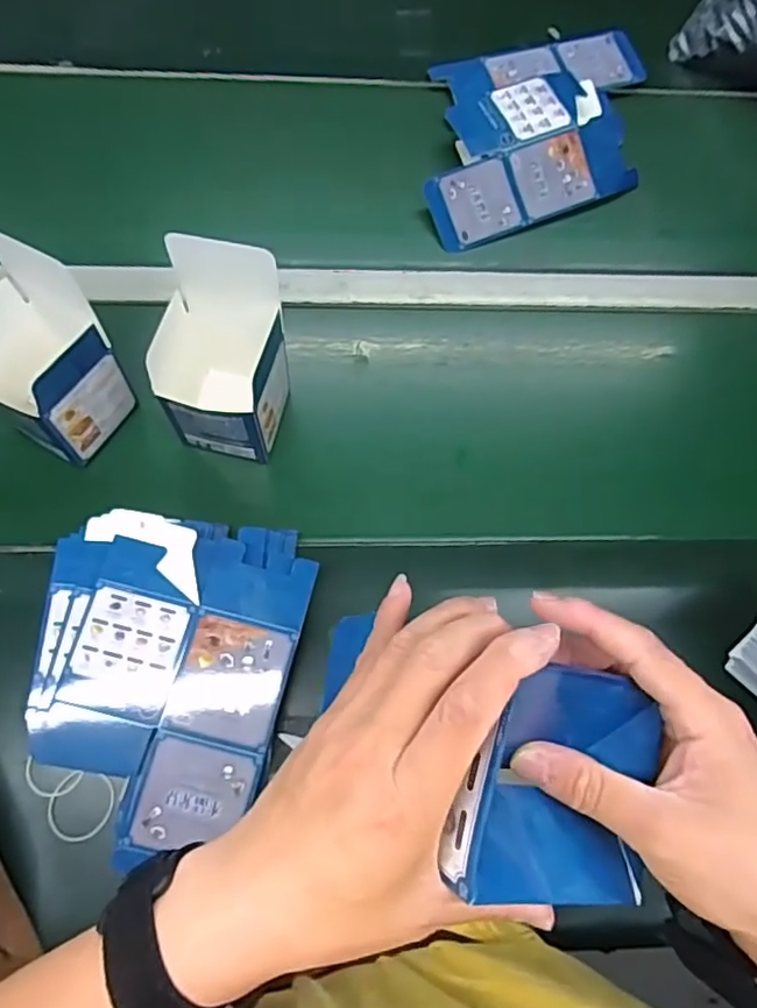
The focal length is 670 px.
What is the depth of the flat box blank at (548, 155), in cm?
72.7
